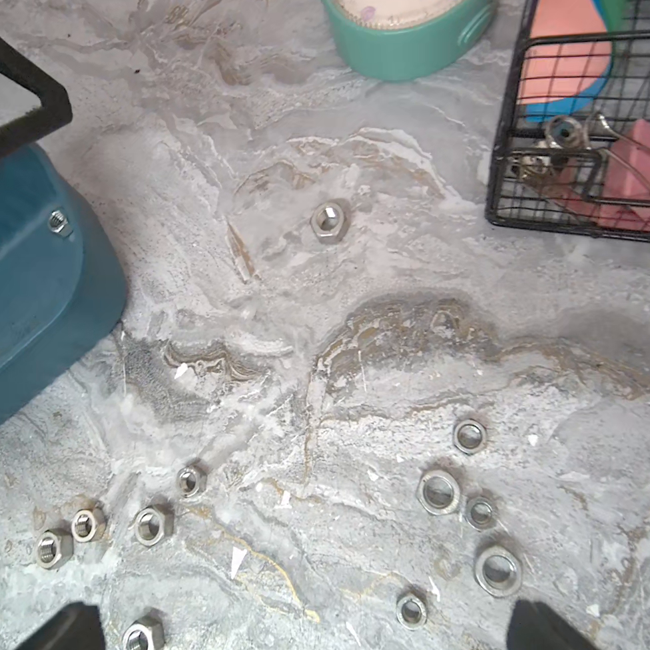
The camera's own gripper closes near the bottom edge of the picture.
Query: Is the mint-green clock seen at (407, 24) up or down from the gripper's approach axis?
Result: The gripper should go up.
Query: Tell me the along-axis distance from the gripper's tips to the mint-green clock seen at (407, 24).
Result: Roughly 299 millimeters ahead of the tips.
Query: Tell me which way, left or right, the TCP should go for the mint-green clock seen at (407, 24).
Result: Looks like right.
